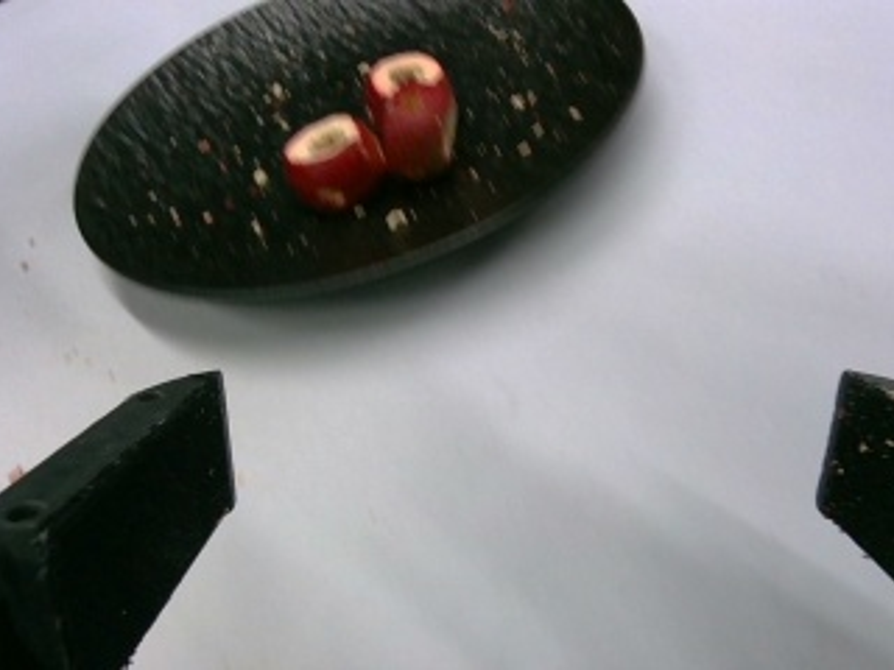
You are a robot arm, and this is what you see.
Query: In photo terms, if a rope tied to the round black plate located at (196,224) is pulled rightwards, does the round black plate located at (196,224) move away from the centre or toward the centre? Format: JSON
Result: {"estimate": "toward the centre"}
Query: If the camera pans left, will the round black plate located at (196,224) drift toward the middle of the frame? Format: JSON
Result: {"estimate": "yes"}
